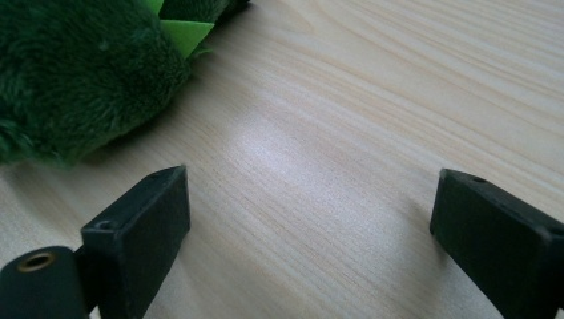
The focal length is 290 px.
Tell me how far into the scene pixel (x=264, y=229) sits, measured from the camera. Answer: about 10 centimetres
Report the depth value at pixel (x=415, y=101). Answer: about 13 centimetres
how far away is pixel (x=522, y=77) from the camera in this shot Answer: about 13 centimetres
